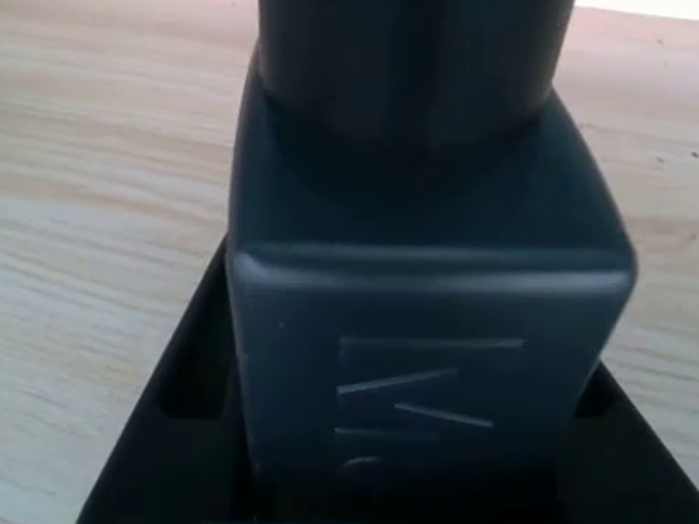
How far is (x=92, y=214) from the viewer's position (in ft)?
0.73

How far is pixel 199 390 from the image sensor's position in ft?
0.28

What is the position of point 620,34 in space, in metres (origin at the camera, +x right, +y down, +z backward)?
(0.155, -0.131, -0.355)

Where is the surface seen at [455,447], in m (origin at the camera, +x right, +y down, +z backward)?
(0.012, 0.022, -0.072)

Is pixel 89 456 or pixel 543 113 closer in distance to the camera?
pixel 543 113

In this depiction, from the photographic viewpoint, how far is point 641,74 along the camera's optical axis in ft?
1.04

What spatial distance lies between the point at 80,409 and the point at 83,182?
0.11 m

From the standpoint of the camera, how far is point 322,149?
0.06 m

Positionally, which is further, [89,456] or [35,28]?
[35,28]

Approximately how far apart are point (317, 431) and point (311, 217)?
1.04 inches

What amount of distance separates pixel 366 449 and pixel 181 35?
32.5 cm

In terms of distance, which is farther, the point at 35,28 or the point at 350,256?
the point at 35,28

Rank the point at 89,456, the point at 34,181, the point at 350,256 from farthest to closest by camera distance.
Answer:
the point at 34,181, the point at 89,456, the point at 350,256

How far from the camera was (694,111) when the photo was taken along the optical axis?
29.2 centimetres

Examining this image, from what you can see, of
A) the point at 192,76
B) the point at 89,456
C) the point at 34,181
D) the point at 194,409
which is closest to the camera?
the point at 194,409

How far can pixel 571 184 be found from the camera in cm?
6.3

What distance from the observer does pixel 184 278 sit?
19.9 cm

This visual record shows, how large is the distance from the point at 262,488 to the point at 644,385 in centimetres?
13.8

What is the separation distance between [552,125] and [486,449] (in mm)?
38

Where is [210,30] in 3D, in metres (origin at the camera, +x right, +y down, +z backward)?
(-0.081, -0.135, -0.350)

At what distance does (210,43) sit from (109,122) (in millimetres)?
94

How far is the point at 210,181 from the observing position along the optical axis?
238mm

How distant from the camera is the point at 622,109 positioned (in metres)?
0.29
